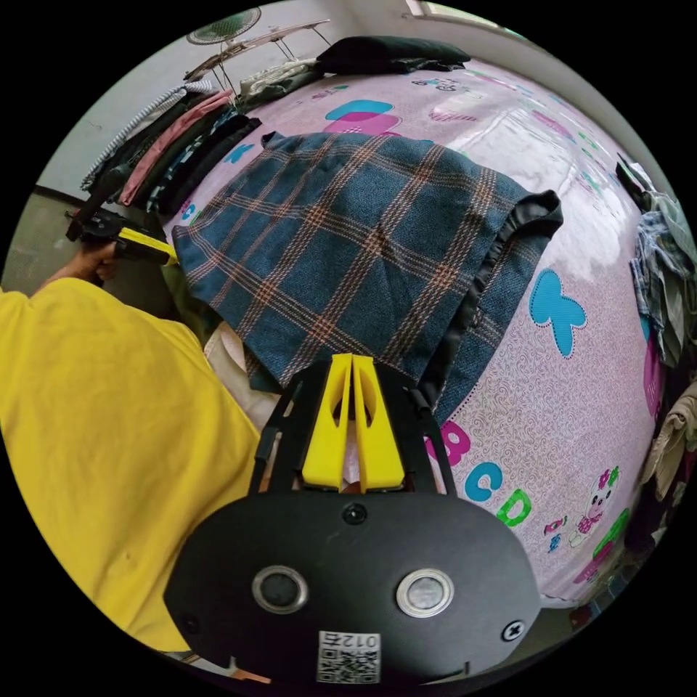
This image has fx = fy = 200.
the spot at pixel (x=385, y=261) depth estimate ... 16.2 centimetres
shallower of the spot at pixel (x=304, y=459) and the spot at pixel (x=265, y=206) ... The spot at pixel (x=304, y=459)
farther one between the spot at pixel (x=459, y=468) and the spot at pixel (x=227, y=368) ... The spot at pixel (x=227, y=368)
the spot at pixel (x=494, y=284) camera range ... 14.2 centimetres
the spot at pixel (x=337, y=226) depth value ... 17.4 centimetres
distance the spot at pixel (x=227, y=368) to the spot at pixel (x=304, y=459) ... 20.8 centimetres
